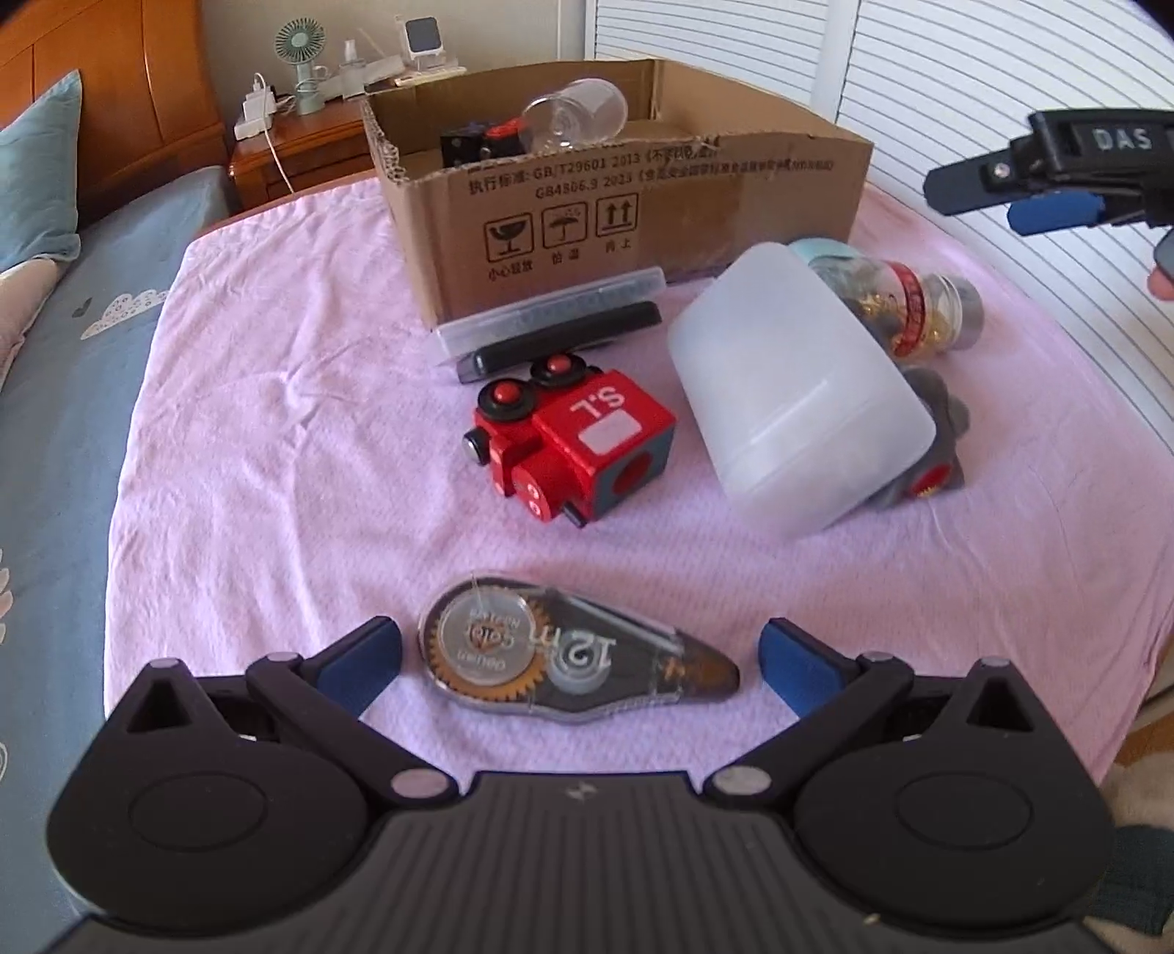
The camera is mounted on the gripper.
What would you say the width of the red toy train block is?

Just about 5.4 cm.

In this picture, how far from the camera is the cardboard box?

Around 20.7 cm.

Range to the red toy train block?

15.8 cm, roughly.

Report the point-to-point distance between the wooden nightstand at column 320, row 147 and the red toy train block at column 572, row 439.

About 83.3 cm.

